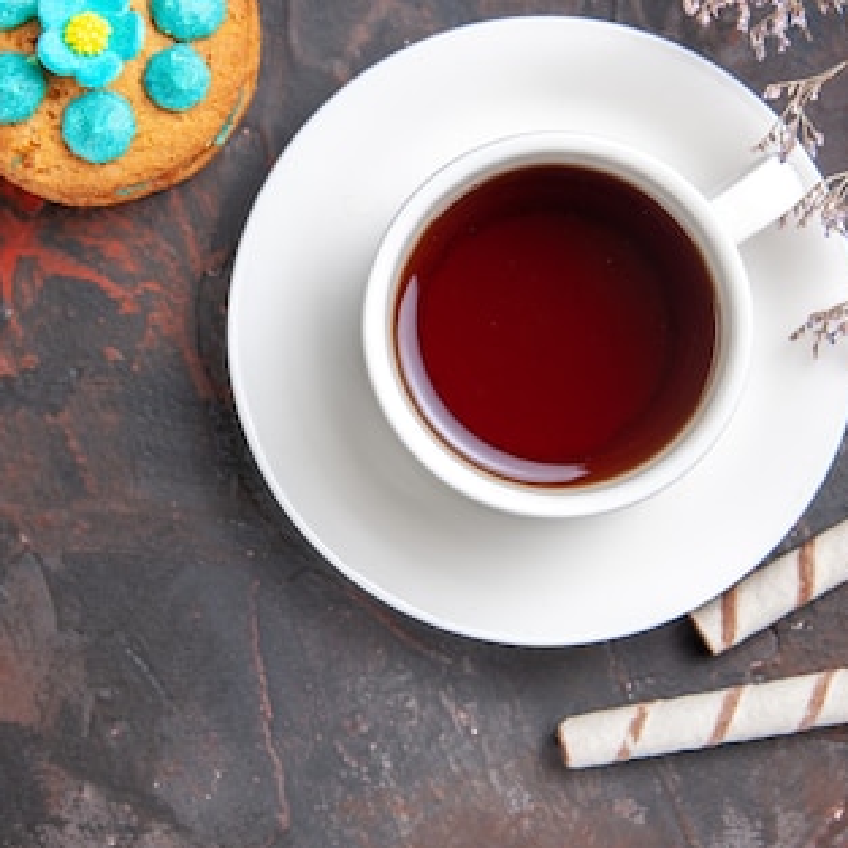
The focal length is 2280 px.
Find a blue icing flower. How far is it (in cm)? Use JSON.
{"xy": [88, 31], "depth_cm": 52.8}
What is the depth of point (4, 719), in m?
0.571
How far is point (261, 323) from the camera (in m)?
0.525
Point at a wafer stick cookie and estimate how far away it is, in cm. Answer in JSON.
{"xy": [773, 705], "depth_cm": 56.2}
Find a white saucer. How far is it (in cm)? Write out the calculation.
Location: (364, 451)
Opposite edges: (386, 60), (651, 624)
Span in the image = sqrt((651 - 386)**2 + (624 - 60)**2) = 623 px
Actual span ~ 14.3 cm
Distance = focal length * actual span / span in the image = 2280 * 14.3 / 623 = 52.3 cm
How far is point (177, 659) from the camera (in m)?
0.570
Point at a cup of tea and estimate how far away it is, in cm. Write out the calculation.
Location: (567, 321)
Opposite edges: (388, 418), (800, 191)
Span in the image = sqrt((800 - 388)**2 + (418 - 191)**2) = 470 px
Actual span ~ 10.5 cm
Distance = focal length * actual span / span in the image = 2280 * 10.5 / 470 = 50.9 cm
